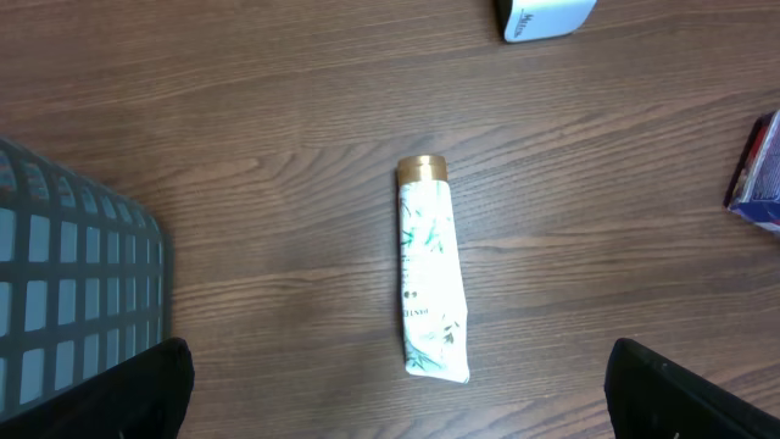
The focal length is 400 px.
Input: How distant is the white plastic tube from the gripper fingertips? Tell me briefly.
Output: Roughly 0.264 meters.
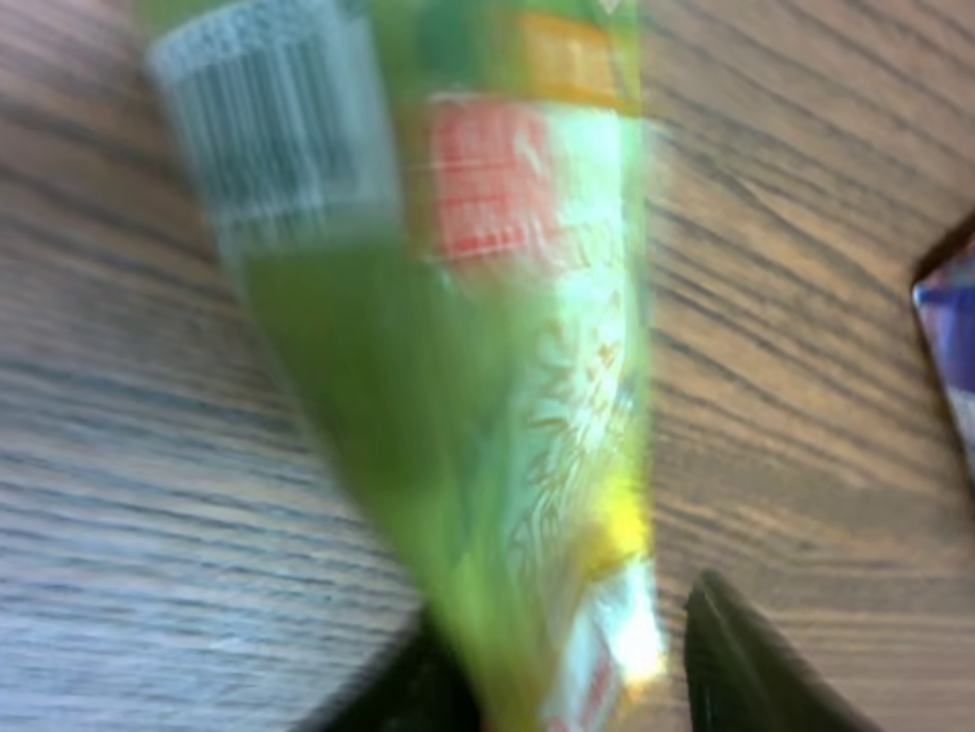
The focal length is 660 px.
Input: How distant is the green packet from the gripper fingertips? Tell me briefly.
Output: Roughly 0.070 meters.
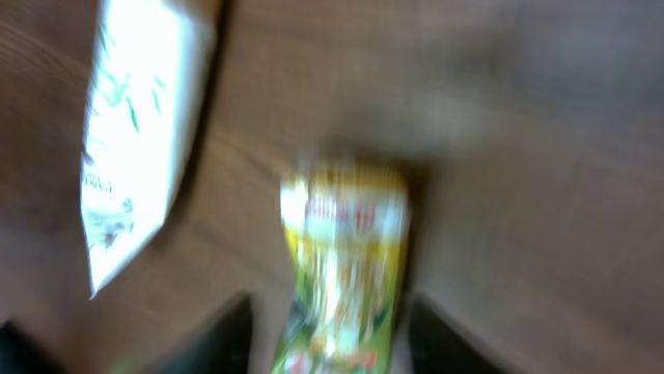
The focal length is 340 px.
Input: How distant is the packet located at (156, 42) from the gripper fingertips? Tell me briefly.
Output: Roughly 0.152 meters.
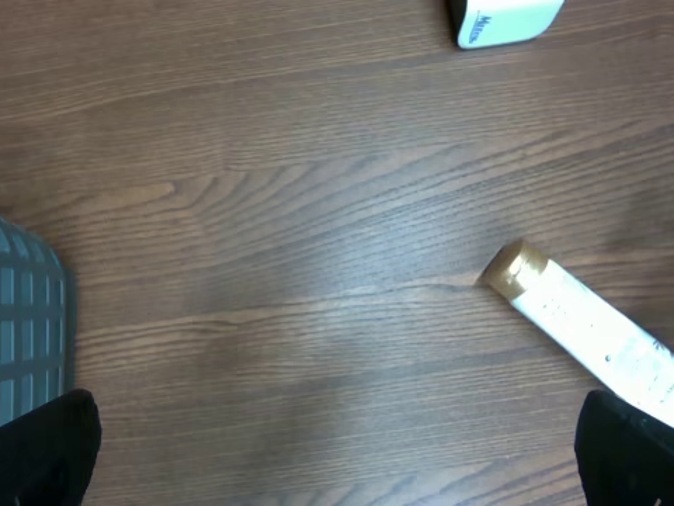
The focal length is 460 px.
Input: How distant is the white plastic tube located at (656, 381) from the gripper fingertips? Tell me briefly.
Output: Roughly 0.366 meters.
